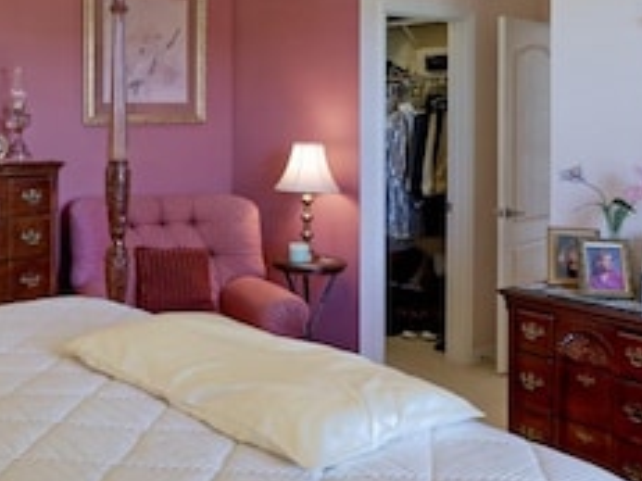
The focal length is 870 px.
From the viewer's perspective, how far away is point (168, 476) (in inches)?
60.0

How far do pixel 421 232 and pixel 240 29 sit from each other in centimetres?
178

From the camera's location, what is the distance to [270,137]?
195 inches

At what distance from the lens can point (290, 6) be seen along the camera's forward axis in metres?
4.74

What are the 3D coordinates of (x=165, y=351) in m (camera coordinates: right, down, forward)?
(-0.37, 0.26, 2.04)

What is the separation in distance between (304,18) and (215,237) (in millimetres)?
1282

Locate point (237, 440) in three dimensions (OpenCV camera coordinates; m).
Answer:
(-0.17, 0.37, 1.71)

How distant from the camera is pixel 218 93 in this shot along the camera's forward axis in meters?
5.07

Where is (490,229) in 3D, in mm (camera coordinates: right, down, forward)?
(912, -87, 5287)

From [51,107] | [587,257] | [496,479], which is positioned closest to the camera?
[496,479]

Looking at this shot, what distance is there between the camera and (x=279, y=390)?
5.81 ft

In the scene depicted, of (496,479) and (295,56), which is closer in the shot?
(496,479)

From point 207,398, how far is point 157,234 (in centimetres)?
266

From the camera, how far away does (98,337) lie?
2.15 meters

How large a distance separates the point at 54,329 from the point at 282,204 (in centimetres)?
258

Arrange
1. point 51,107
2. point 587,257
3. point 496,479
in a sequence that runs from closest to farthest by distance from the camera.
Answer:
point 496,479 → point 587,257 → point 51,107

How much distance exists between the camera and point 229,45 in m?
5.09

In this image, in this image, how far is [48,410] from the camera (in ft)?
5.88

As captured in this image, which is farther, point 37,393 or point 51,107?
point 51,107

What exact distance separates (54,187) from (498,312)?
8.63 ft

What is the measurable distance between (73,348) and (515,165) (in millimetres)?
3328

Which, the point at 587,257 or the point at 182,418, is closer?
the point at 182,418

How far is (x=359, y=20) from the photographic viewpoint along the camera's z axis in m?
4.45
